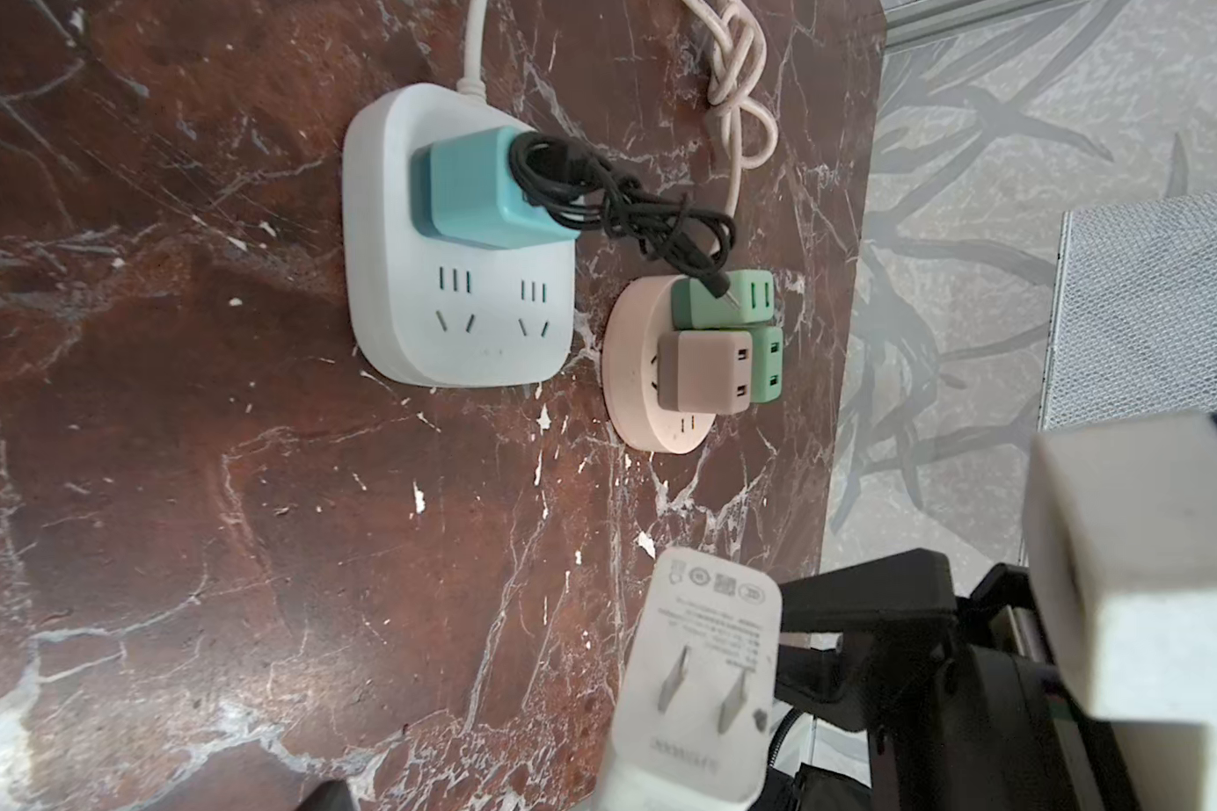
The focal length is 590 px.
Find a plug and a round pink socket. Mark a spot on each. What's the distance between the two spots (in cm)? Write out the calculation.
Plug: pixel (695, 693), depth ~ 12.6 cm
Round pink socket: pixel (634, 373), depth ~ 32.9 cm
Difference across the image ~ 9.7 cm
Depth difference = 32.9 - 12.6 = 20.3 cm
Distance = sqrt(difference across the image**2 + depth difference**2) = sqrt(9.7**2 + 20.3**2) = 22.5 cm
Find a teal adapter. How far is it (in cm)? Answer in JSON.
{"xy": [488, 188], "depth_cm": 17.7}
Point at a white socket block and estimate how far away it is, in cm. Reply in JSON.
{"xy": [495, 321], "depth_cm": 23.8}
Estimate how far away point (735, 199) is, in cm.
40.9
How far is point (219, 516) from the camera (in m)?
0.194
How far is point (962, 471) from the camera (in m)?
0.682
